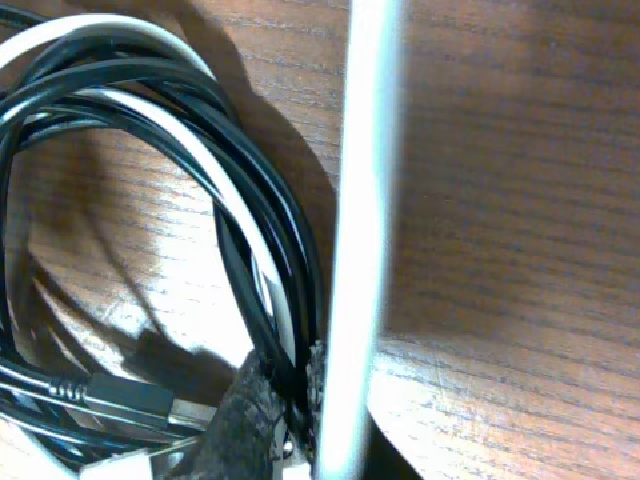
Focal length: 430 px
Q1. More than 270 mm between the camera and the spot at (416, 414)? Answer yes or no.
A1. no

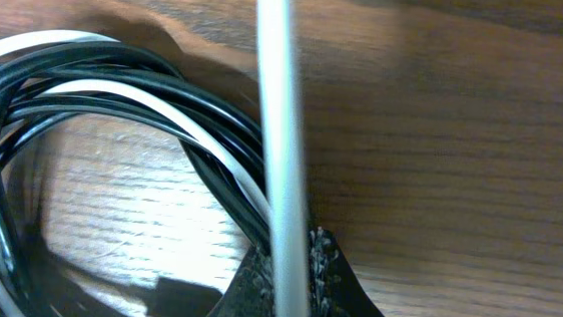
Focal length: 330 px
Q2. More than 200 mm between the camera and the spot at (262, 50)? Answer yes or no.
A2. no

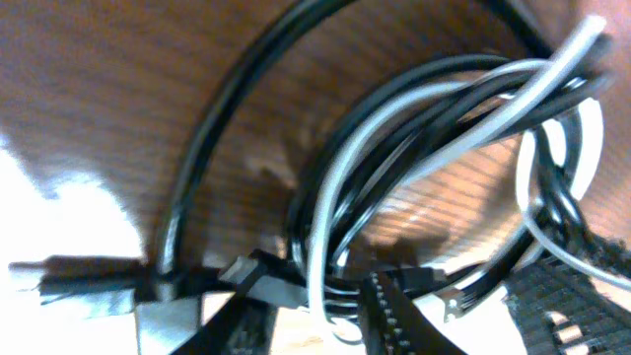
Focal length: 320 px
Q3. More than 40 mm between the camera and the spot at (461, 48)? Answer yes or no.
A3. yes

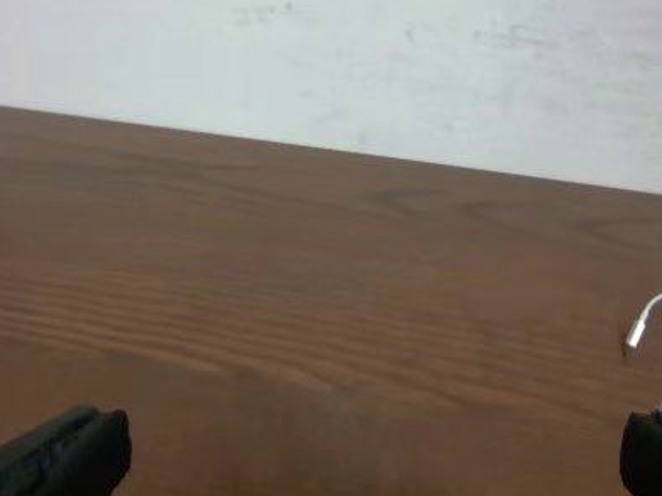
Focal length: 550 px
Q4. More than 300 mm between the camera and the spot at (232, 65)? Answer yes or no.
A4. yes

